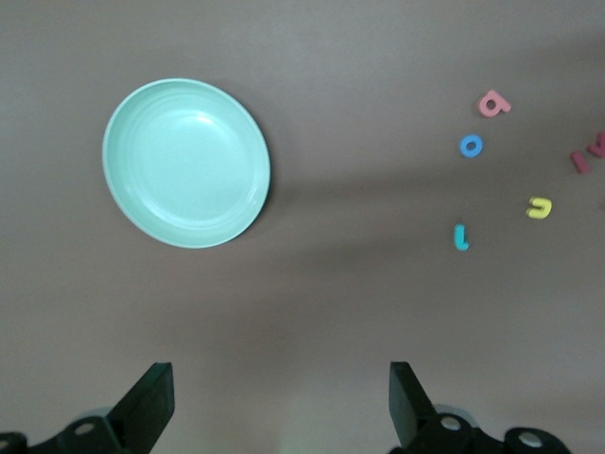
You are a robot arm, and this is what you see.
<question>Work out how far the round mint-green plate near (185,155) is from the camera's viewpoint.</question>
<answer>44.2 centimetres.</answer>
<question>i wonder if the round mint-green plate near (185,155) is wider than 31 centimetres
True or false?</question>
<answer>False.</answer>
